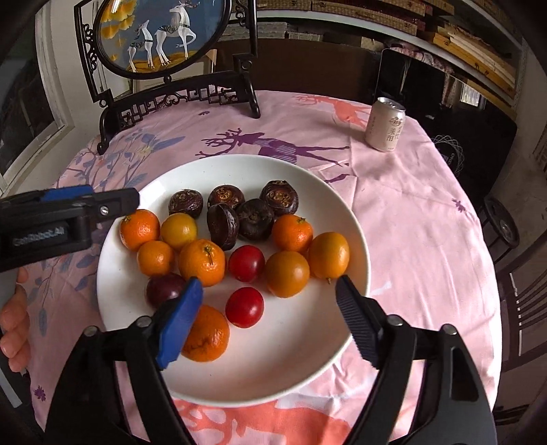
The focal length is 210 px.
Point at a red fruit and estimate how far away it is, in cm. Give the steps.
Position in the image: (244, 307)
Edges: (228, 299), (262, 315)
Size in pixels = sqrt((262 - 228)^2 + (315 - 299)^2) = 38 px
Actual size ≈ 2.7 cm
Distance = focal length * actual size / size in pixels = 210 * 2.7 / 38 = 14.9 cm
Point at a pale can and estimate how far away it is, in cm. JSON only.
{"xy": [385, 123], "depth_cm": 28.4}
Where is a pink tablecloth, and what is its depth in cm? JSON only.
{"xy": [410, 219], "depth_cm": 22.4}
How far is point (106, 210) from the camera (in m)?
0.10
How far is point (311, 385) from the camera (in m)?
0.13
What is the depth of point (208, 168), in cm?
24.1
